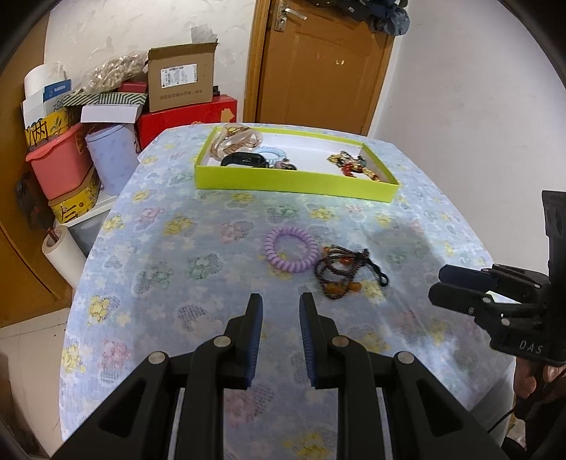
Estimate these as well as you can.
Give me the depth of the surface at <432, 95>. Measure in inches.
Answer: 32.8 inches
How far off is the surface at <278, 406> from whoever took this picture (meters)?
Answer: 0.114 meters
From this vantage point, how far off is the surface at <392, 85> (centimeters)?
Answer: 104.9 centimeters
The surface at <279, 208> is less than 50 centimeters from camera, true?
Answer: Yep
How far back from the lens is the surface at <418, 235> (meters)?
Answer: 0.253 meters
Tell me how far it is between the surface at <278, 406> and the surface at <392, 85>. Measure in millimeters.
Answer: 1692 millimeters
